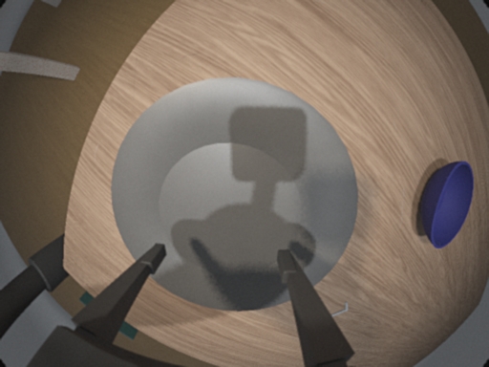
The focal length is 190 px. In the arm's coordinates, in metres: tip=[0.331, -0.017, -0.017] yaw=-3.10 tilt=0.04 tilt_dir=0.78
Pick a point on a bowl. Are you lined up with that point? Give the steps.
Bowl: pixel (447, 203)
Where the gripper would land: (226, 227)
Offset right in the picture ~ 0.246 m
Offset up in the picture ~ 0.021 m
Picture right, in the arm's axes = (cos(yaw), sin(yaw)) = (cos(-3.10), sin(-3.10)) = (-0.999, -0.042)
Picture up, in the arm's axes = (-sin(yaw), cos(yaw)) = (0.042, -0.999)
Move = offset right * picture right + offset up * picture up = 0.246 * (-0.999, -0.042) + 0.021 * (0.042, -0.999) = (-0.245, -0.031) m
Target = tip + move = (0.331, -0.017) + (-0.245, -0.031) = (0.086, -0.048) m
Length of the move = sqrt((-0.245)**2 + (-0.031)**2) = 0.247 m
Lined up (within 0.02 m)? 0.247 >= 0.02, so no
